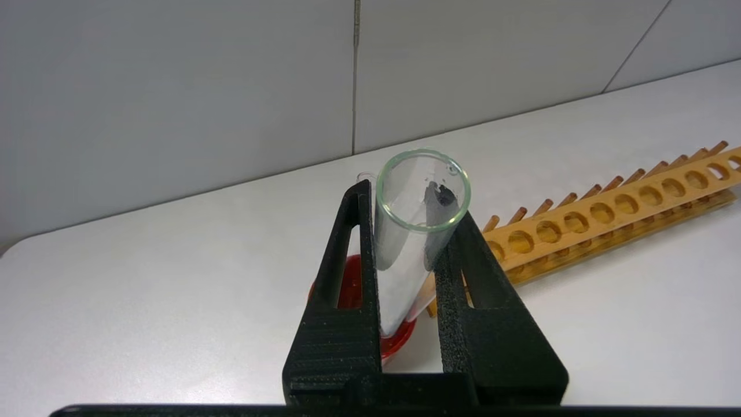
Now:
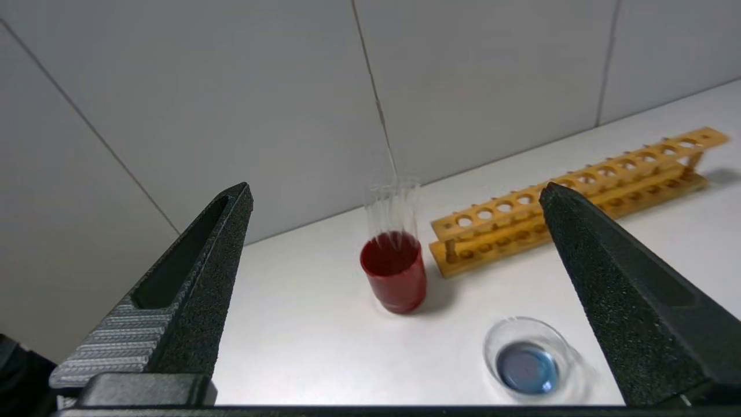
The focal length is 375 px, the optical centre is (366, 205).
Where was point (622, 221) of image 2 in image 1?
[647, 242]
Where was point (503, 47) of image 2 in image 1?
out of view
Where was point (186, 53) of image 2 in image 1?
out of view
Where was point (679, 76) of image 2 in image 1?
[703, 45]
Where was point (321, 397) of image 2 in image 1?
out of view
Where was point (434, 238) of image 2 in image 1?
hidden
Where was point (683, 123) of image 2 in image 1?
[692, 107]
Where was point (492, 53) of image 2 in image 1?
out of view
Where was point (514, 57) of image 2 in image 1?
out of view
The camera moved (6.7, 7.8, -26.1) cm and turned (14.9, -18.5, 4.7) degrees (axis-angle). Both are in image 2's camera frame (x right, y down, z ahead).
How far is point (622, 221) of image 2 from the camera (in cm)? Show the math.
Same point in image 1: (647, 242)
Lens distortion: small
With the camera's turn undone = (647, 242) rotated by (-14.9, 18.5, -4.7) degrees = (953, 343)
Disparity in x = 953 - 622 = 331 px
Pixels from centre = 953 - 366 = 587 px
Depth = (focal length * move right - pixels from centre * move ahead) / disparity = (375 * 6.7 - 587 * (-26.1)) / 331 = (2512.5 - (-15320.7)) / 331 = 17833.2 / 331 = 53.9 cm
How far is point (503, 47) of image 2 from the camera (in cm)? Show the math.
Same point in image 1: out of view, so can't triangulate
Depth by eye ~ 57.4 cm
